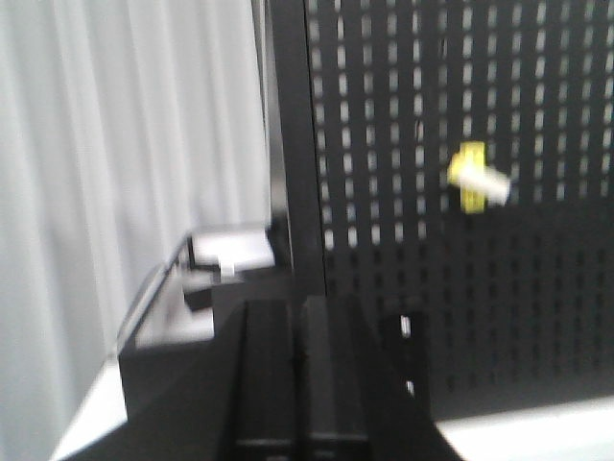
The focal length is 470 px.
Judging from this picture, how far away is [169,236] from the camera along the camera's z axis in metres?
1.05

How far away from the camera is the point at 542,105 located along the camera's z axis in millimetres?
307

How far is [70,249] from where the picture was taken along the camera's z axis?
1028 mm

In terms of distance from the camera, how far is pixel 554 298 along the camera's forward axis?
332 mm

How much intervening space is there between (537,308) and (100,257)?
3.015 ft

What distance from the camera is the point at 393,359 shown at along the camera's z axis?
32.4 centimetres

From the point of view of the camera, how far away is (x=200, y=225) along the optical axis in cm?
104.5

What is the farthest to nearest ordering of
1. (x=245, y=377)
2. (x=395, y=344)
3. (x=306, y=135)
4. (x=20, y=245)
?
(x=20, y=245)
(x=395, y=344)
(x=306, y=135)
(x=245, y=377)

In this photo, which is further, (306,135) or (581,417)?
(581,417)

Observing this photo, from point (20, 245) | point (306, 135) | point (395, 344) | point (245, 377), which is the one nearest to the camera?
point (245, 377)

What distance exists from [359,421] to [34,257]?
1077 mm

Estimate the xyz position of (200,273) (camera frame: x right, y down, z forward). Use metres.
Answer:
(-0.112, 0.075, 0.554)

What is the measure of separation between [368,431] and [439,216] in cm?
26.3

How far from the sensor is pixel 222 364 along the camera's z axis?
82mm

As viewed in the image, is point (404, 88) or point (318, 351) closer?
point (318, 351)

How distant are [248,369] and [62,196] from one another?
1.05m

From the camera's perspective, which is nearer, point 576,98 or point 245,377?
point 245,377

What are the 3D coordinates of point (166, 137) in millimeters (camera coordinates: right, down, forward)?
(-279, -153, 1016)

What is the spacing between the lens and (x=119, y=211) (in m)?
1.00

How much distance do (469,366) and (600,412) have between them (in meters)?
0.10

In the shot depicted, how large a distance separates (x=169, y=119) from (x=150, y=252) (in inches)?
11.59

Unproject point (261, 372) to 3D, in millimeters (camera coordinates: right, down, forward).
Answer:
(-6, 28, 83)

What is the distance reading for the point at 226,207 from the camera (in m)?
1.05
